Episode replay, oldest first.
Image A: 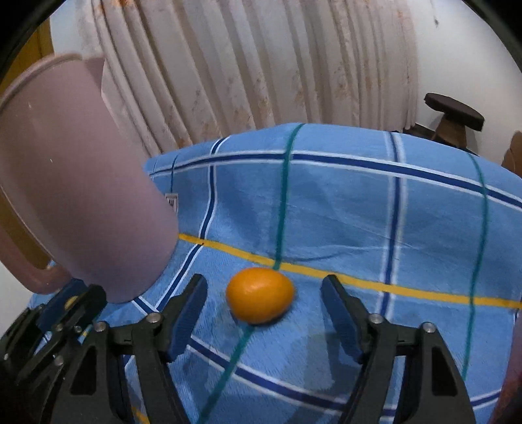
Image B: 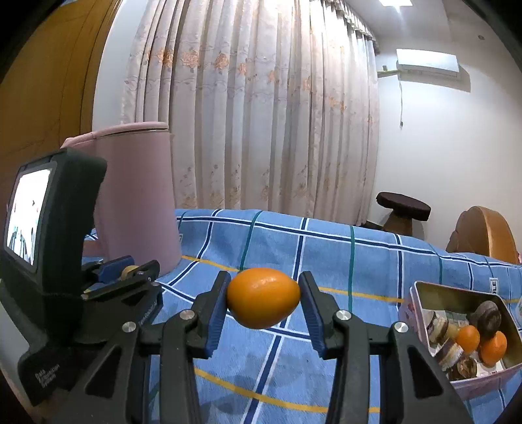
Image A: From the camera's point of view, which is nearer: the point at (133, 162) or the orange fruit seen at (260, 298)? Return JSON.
{"answer": "orange fruit seen at (260, 298)"}

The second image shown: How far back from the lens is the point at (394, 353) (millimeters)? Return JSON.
{"answer_mm": 49}

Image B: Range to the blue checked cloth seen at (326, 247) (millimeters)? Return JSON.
{"answer_mm": 275}

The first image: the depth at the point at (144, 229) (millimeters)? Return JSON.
{"answer_mm": 152}

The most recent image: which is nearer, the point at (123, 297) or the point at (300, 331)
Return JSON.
{"answer": "point at (123, 297)"}

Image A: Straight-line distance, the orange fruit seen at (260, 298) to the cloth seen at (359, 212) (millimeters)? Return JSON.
{"answer_mm": 89}

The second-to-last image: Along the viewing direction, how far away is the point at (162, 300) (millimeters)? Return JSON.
{"answer_mm": 159}

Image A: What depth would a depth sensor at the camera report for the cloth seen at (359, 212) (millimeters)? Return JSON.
{"answer_mm": 129}

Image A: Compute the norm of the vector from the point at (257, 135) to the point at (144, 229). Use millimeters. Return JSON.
{"answer_mm": 140}

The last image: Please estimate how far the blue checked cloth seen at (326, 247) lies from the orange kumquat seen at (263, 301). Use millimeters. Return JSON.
{"answer_mm": 201}

